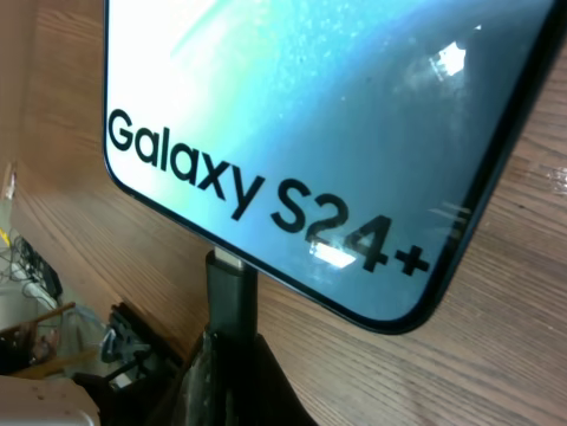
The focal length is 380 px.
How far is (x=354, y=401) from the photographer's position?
1.183 ft

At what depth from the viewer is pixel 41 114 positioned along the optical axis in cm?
63.9

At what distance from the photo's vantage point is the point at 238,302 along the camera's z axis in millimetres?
77

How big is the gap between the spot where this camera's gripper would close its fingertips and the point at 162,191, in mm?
46

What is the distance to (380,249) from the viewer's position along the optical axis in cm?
6.0

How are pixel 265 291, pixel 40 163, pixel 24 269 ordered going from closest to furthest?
pixel 265 291 → pixel 40 163 → pixel 24 269

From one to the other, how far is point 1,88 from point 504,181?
76.8 cm

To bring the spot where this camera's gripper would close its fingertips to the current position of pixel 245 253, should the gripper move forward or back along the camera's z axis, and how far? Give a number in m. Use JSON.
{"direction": "back", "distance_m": 0.026}

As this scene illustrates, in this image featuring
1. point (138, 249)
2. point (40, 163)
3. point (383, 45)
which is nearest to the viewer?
point (383, 45)

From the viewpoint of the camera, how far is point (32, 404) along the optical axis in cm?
27.1

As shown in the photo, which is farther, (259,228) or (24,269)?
(24,269)

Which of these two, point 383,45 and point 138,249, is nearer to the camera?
point 383,45

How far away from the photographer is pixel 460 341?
0.31 m

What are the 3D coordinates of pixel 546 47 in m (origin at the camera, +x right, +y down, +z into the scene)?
(0.031, -0.020, 0.049)

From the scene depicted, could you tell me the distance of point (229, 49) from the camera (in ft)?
0.20

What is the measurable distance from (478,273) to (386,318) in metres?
0.28

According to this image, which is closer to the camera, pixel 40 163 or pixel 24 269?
pixel 40 163

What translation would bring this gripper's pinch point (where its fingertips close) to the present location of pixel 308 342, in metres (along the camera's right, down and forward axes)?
(0.035, 0.093, 0.288)

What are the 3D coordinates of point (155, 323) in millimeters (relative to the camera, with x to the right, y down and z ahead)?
(-174, 150, 505)

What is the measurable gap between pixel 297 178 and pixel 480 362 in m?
0.31

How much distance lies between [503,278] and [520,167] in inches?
3.17

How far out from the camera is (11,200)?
72.8 centimetres

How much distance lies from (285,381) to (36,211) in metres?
0.76

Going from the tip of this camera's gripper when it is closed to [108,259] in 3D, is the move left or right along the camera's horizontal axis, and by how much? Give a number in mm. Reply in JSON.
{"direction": "left", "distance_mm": 255}

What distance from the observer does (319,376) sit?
37.8cm

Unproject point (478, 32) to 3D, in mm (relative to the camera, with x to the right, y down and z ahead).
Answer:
(24, -23, 50)
